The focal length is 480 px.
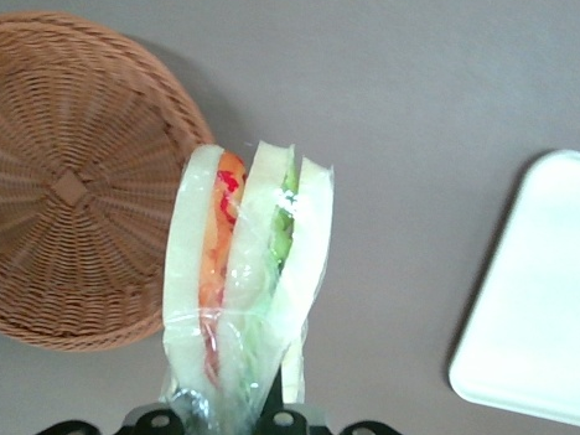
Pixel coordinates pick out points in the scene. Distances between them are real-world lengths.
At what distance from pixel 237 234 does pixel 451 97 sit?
1.141ft

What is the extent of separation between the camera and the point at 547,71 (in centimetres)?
42.2

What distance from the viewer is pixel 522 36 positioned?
16.32 inches

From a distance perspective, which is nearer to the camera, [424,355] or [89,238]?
[89,238]

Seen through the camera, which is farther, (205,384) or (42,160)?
(42,160)

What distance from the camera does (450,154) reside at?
44.1cm

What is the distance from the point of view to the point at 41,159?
43.0cm

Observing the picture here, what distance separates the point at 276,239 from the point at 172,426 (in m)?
0.057

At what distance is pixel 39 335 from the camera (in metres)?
0.436

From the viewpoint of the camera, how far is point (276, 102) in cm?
43.0

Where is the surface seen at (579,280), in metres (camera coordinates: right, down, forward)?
(0.280, 0.061, 0.472)

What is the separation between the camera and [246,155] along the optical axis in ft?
1.454

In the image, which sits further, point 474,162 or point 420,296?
point 420,296

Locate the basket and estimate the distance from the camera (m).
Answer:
(35, 170), 0.433 m

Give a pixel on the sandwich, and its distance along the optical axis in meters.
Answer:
(244, 257), 0.135 meters

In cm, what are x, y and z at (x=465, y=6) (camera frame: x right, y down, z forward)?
(14.6, -17.6, 40.9)

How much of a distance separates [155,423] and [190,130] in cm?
29.5

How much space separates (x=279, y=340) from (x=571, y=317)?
1.500ft

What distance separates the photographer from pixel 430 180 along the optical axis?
0.448 meters
